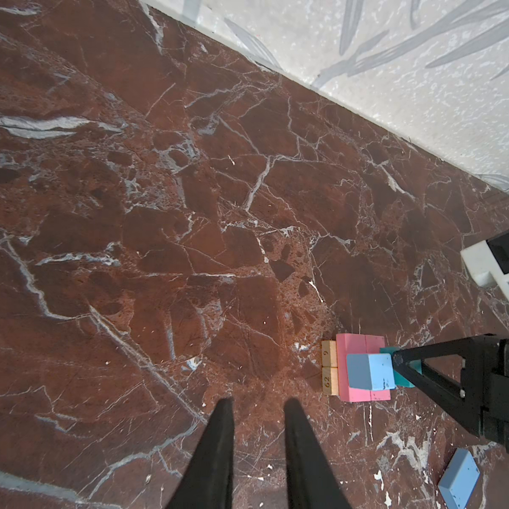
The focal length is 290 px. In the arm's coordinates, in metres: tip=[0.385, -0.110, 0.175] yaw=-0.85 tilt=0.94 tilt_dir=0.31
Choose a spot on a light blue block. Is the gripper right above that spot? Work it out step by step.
Light blue block: pixel (370, 372)
Going straight down, the gripper lands at: (163, 391)
Gap right in the image ~ 0.166 m
Gap up in the image ~ 0.011 m
Image right, in the arm's axes = (cos(yaw), sin(yaw)) = (cos(-0.85), sin(-0.85)) = (0.660, -0.751)
Image up, in the arm's axes = (-sin(yaw), cos(yaw)) = (0.751, 0.660)
Move = gap right * image right + gap up * image up = 0.166 * (0.660, -0.751) + 0.011 * (0.751, 0.660) = (0.118, -0.117) m
Goal = tip + move = (0.385, -0.110) + (0.118, -0.117) = (0.503, -0.227) m
Length of the move = sqrt(0.118**2 + (-0.117)**2) = 0.166 m
Lined up (within 0.02 m)? 0.166 >= 0.02, so no
